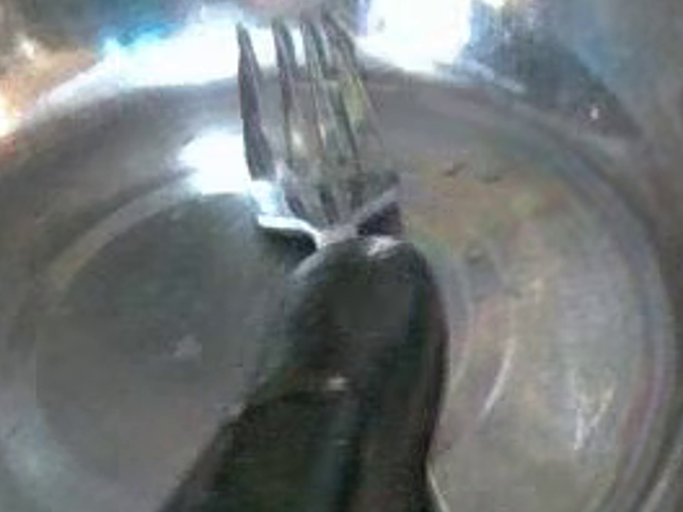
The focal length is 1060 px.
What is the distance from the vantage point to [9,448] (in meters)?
0.167

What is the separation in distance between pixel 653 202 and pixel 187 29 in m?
0.098

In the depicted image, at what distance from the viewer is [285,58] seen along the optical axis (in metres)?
0.206

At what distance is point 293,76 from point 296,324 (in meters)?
0.119

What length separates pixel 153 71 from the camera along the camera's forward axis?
0.210 meters

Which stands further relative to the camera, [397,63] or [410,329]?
[397,63]

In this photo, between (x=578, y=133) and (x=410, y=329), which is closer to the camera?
(x=410, y=329)

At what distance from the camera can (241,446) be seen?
2.77 inches

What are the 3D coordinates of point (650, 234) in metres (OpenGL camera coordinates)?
(0.051, 0.004, -0.167)

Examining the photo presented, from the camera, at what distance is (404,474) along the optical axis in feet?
0.256

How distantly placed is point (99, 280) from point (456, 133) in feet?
0.224

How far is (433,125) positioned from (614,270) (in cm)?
4.8

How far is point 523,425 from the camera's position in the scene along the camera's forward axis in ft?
0.504

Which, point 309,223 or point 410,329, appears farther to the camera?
point 309,223

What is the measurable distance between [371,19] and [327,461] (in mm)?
151

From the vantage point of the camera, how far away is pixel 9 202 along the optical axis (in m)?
0.199

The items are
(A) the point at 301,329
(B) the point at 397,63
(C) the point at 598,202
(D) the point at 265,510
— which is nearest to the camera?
(D) the point at 265,510

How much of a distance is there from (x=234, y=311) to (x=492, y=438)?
5.1cm

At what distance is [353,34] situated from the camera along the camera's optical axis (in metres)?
0.208

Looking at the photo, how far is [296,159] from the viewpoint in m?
0.195

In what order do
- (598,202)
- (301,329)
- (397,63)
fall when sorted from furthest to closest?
(397,63) → (598,202) → (301,329)

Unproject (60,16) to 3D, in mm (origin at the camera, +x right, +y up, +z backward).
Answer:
(-51, 45, -207)

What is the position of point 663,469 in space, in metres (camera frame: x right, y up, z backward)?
(0.044, -0.029, -0.136)
